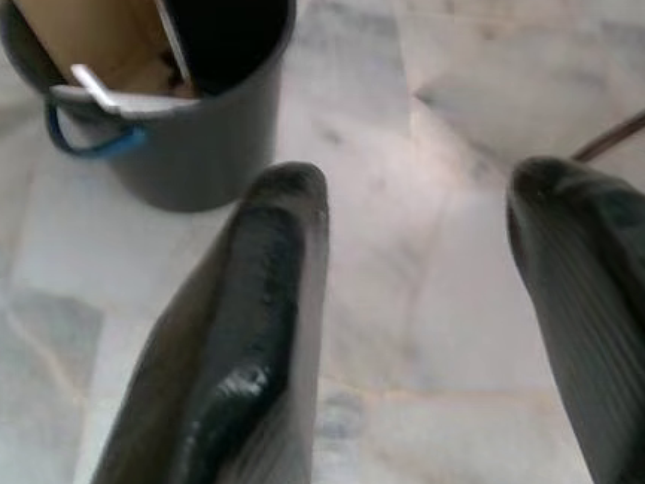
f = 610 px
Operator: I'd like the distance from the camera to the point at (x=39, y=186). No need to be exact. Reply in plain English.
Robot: Its depth is about 855 mm.
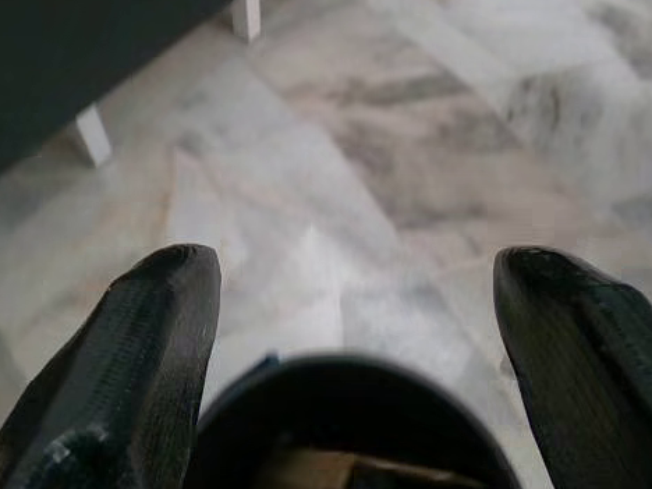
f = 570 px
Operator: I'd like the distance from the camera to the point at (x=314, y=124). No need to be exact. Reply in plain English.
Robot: Its depth is about 994 mm.
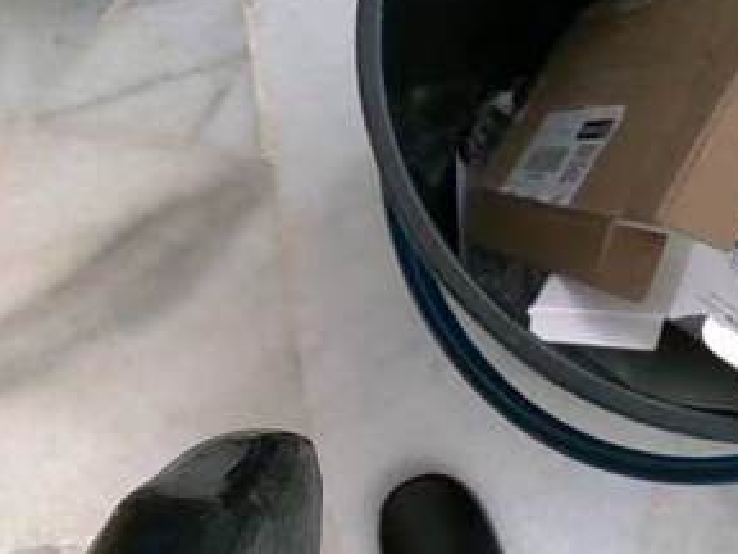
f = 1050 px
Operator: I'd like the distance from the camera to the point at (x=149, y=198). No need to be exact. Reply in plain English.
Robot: Its depth is about 681 mm.
